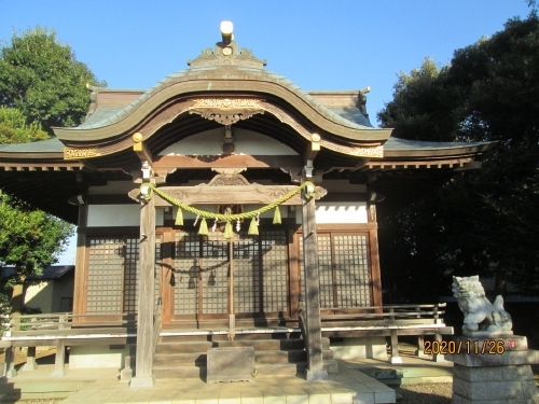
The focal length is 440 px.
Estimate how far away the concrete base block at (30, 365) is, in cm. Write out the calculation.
Endpoints: (22, 367), (37, 367)
Actual size ≈ 31.4 cm
Size in the image = 37 - 22 = 15 px
Distance = focal length × actual size / size in the image = 440 × 31.4 / 15 = 921.1 cm
